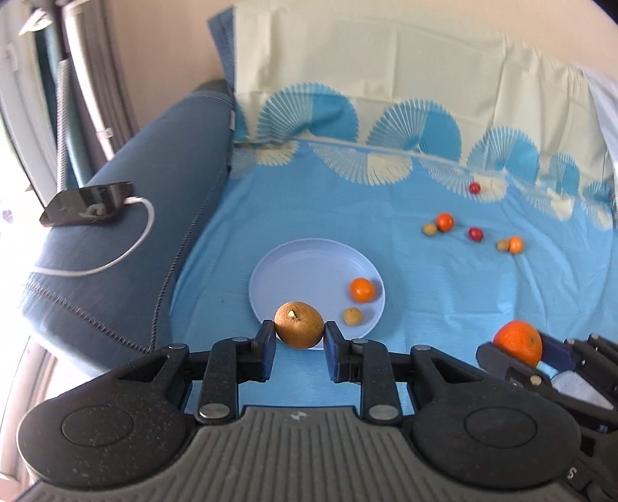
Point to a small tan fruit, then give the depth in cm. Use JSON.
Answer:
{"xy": [353, 316], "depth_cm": 38.3}

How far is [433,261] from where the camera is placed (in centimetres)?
47.8

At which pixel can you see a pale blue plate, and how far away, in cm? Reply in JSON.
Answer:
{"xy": [293, 270], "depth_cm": 44.8}

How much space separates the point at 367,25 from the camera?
1.637ft

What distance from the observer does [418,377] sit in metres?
0.083

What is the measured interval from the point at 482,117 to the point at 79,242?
0.909 metres

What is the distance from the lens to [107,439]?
0.042 metres

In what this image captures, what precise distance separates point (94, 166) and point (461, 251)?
3.358 feet

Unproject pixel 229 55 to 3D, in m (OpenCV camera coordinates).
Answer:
(-0.188, -0.528, 0.593)

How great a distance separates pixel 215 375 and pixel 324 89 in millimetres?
694

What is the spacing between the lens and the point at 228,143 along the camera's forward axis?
0.634 meters

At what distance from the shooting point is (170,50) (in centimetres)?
67.8

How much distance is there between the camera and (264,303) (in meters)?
0.402

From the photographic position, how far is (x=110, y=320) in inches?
10.37

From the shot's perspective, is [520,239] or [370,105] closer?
[520,239]

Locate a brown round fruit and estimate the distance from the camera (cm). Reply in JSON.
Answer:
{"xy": [299, 324], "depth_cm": 13.4}

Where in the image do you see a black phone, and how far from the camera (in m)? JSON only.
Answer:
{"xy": [87, 202], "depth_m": 0.309}

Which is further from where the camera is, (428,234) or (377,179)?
(377,179)

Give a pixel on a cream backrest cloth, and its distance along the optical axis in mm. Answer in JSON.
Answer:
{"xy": [386, 85], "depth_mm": 589}

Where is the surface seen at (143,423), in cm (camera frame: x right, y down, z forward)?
(-3.6, 3.7, 5.0)

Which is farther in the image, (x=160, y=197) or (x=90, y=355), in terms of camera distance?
(x=160, y=197)

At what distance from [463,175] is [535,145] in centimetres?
28.5
